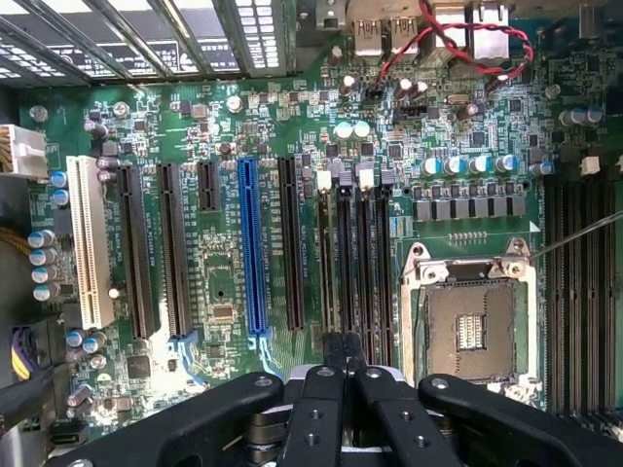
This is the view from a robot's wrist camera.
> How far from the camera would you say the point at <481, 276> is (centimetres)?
It's about 21.1 cm away.
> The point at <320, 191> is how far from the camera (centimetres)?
The camera is 19.4 cm from the point at <320, 191>.
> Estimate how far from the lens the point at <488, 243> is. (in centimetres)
21.1 cm, roughly.
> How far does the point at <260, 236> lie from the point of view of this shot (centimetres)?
About 20.4 cm from the camera.
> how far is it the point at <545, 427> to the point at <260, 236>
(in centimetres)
About 15.0 cm.
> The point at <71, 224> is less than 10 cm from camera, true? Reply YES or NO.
NO.
